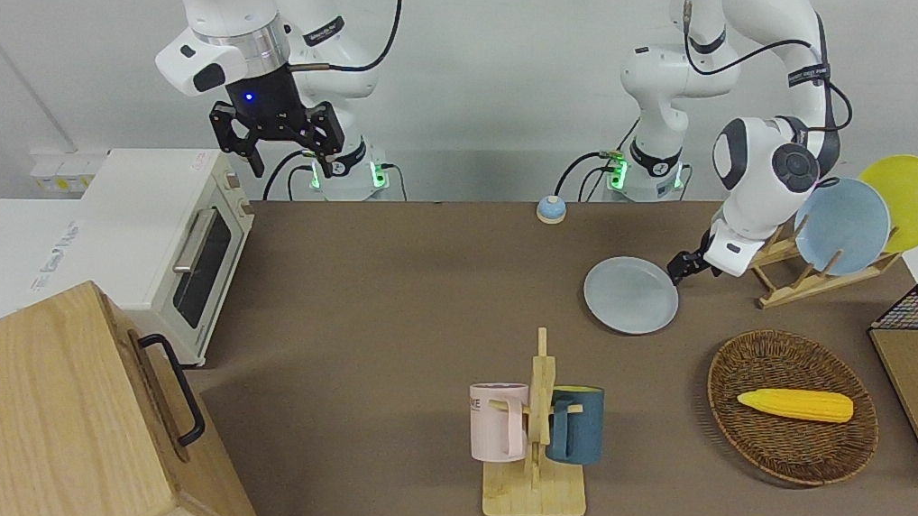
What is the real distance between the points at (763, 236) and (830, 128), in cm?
18.4
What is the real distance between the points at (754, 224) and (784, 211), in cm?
5.0
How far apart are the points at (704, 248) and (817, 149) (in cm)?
22.2
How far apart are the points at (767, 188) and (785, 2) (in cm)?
27.5
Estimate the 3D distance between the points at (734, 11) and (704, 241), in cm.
35.2
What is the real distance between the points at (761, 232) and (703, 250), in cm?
12.1
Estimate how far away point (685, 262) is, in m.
0.964
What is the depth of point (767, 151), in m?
0.773
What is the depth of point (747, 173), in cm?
80.6
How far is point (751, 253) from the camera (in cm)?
86.6
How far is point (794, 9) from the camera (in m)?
0.796
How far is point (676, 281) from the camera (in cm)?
104.1
